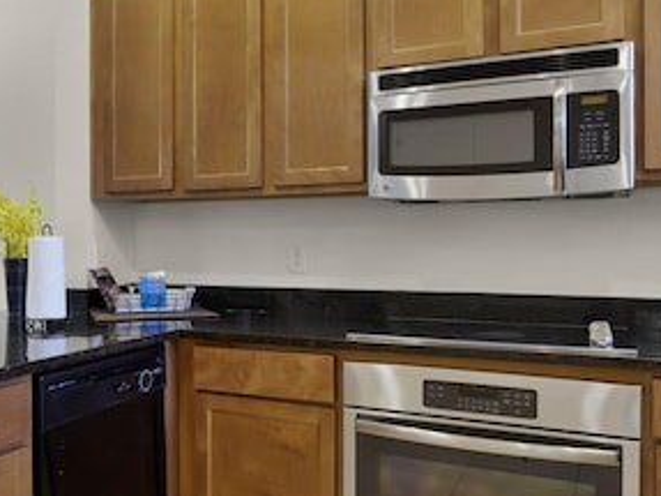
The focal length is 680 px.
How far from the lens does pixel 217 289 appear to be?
2.99m

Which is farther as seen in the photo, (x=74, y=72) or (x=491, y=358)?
(x=74, y=72)

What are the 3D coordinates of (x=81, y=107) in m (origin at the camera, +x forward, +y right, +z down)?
(2.77, -1.06, -0.60)

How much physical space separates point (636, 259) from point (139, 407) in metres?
1.73

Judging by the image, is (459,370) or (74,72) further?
(74,72)

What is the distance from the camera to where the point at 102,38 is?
2.77 m

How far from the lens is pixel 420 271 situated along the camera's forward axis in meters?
2.74

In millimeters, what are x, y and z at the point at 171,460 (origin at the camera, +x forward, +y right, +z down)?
(2331, -561, 740)

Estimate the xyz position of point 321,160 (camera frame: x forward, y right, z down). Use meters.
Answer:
(2.52, -0.05, -0.32)

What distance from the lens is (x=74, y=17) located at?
2.74 meters

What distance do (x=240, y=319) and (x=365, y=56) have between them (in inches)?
42.5

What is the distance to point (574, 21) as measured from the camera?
88.4 inches

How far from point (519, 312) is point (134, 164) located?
158 centimetres

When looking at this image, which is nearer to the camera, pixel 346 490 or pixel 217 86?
pixel 346 490

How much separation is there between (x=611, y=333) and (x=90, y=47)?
7.34ft

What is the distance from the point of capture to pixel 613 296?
2527mm

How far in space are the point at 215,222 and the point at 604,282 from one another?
1525 mm

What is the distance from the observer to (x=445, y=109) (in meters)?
2.34

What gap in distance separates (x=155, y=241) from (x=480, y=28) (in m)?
1.64

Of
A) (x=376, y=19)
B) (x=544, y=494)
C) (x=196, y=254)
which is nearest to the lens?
(x=544, y=494)

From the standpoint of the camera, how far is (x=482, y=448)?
2.05 meters

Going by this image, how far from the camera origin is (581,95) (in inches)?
86.7

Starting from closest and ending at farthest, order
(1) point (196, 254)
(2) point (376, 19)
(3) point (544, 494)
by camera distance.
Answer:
(3) point (544, 494), (2) point (376, 19), (1) point (196, 254)
